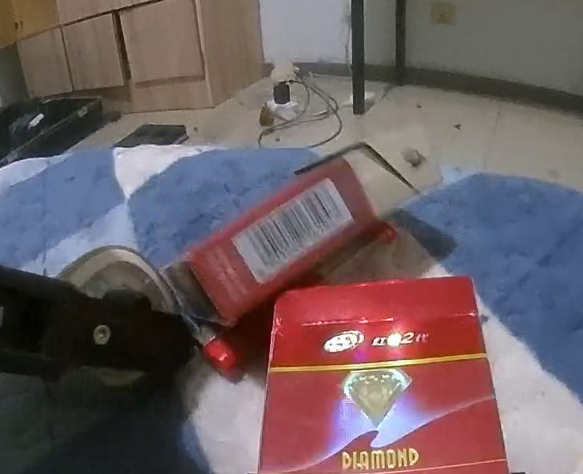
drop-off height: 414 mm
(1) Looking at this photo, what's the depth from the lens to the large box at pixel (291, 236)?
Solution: 0.5ft
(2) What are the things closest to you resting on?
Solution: A blue and white cloth
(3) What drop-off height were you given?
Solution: 414 mm
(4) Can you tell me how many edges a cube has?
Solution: 12 edges
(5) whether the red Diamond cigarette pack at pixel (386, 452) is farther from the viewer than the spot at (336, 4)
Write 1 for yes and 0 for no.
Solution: 0
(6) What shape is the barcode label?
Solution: The barcode label is rectangular.
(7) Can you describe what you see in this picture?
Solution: I see two red boxes, one marked DIAMOND and one with a barcode, near a black gripper, with wooden cabinets and a cable on the floor behind them.
